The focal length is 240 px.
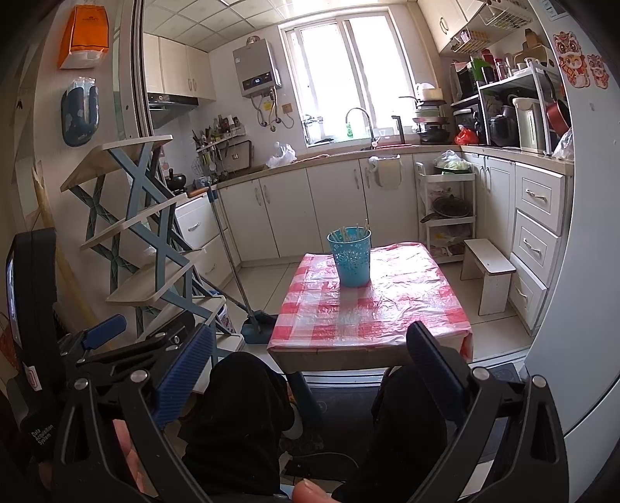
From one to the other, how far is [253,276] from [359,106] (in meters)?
1.79

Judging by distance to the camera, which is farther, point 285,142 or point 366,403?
point 285,142

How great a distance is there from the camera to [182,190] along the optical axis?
1.63m

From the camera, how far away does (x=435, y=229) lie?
1414mm

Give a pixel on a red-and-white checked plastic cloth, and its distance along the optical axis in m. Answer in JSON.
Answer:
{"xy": [372, 310], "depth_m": 0.620}

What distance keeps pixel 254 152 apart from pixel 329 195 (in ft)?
3.25

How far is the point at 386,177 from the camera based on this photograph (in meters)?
1.40

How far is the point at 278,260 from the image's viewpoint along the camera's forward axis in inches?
78.50

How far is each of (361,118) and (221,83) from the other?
1441 millimetres

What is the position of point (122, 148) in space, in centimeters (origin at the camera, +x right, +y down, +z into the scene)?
(-38.2, -22.5, 33.2)

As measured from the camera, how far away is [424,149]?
1.36 metres

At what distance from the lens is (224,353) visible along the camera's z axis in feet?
2.08

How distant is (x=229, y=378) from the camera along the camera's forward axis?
0.37 m

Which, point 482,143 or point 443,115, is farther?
point 443,115

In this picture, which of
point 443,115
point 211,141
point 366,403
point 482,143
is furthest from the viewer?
point 211,141

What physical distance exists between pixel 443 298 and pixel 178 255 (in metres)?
0.70

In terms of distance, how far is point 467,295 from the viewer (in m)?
1.11

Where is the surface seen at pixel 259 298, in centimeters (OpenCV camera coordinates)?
(-35.2, 27.4, 160.9)
